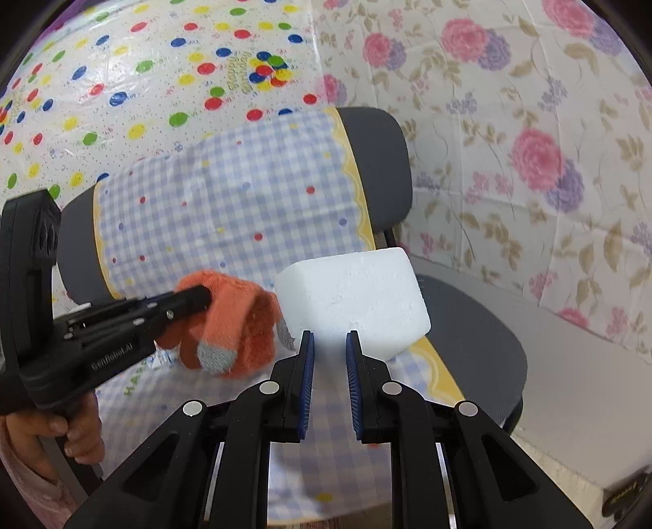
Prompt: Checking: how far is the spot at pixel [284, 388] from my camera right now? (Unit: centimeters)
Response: ~8.0 cm

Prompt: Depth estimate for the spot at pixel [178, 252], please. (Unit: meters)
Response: ~0.420 m

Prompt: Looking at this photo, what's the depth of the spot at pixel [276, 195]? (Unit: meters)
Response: ~0.440 m

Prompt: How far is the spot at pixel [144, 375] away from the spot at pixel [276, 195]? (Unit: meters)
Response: ~0.389 m

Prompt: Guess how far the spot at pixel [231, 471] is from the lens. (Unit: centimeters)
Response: ~4.2 cm

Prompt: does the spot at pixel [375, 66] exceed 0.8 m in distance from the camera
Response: No

